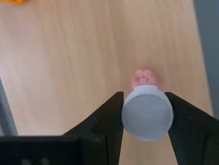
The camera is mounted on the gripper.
Find the distance between the pink bottle located at (147, 112) and the camera. Reply in plain English.
Answer: Somewhere near 8.4cm.
